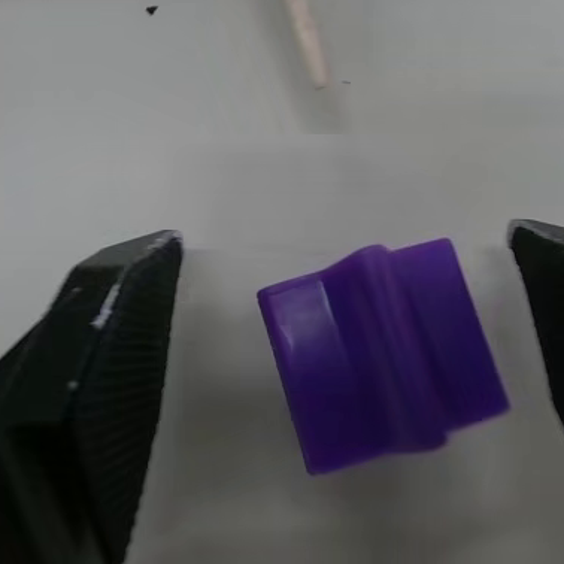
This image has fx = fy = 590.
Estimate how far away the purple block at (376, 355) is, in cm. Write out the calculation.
Real span ≈ 3.1 cm
Opposite edges: (284, 386), (478, 322)
Span in the image = √((478 - 284)² + (386 - 322)²) = 204 px
Distance from the camera = focal length · real span / span in the image = 590 · 3.1 / 204 = 9.0 cm
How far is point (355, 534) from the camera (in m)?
0.091
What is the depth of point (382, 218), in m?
0.114
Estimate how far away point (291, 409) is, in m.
0.086
